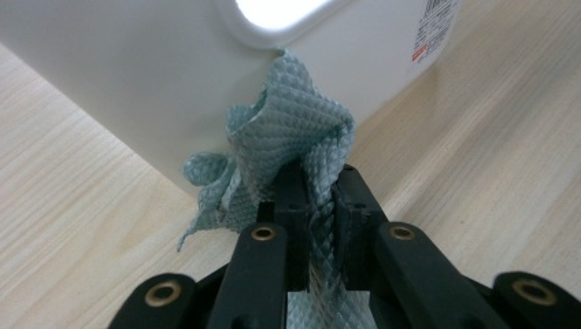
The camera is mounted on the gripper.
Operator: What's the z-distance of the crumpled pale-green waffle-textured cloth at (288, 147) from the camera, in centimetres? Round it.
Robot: 10 cm.
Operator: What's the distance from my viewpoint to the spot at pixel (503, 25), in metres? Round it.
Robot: 0.18 m.
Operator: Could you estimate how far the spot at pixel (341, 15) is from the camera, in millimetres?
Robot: 89 mm.
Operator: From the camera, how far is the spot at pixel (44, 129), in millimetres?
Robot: 216 mm.
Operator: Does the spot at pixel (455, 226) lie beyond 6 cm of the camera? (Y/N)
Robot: Y.
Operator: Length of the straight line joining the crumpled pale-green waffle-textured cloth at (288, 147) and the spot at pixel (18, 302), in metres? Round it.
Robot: 0.16 m.
